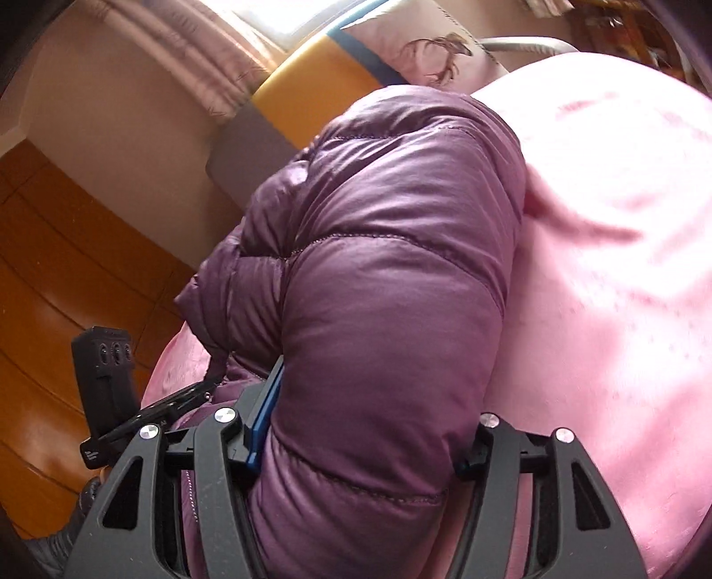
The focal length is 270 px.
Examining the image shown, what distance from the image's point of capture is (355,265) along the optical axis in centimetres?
8.4

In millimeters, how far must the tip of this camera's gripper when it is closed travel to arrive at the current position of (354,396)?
60

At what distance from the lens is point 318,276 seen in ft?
0.297

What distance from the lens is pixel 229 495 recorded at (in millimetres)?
46

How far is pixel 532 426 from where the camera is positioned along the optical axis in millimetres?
98

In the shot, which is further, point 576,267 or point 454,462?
point 576,267

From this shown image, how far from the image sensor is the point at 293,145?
2.835 ft

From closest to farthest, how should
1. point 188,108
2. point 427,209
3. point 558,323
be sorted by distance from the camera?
point 427,209 < point 558,323 < point 188,108

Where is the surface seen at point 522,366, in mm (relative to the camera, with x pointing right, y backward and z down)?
(84, -118, 33)

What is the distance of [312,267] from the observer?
0.095m

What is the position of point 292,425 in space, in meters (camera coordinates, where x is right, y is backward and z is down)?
(-0.019, -0.076, 0.038)

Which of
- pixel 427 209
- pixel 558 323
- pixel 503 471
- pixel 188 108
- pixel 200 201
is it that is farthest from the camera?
pixel 200 201

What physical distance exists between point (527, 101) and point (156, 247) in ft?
6.351

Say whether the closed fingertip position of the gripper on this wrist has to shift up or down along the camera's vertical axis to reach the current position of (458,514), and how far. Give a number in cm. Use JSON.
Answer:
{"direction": "down", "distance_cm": 6.3}

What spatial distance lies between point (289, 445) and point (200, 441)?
0.027 metres

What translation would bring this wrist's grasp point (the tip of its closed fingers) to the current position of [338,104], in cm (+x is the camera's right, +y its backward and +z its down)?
(-6.0, -63.2, -69.7)

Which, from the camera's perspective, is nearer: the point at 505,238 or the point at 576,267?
the point at 505,238

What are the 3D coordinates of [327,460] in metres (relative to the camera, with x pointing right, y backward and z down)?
(-0.008, -0.066, 0.044)

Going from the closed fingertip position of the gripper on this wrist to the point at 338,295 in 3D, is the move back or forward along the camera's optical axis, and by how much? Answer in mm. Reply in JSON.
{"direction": "back", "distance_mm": 46}

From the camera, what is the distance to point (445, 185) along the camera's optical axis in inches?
3.47

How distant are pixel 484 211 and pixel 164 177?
1.652m

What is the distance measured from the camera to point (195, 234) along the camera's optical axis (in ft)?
4.750

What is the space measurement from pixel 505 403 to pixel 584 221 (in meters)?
0.127

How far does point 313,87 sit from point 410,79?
33.5cm

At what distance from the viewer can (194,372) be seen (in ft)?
1.567

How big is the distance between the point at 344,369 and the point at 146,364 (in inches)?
60.21

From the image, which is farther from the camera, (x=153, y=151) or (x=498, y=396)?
(x=153, y=151)
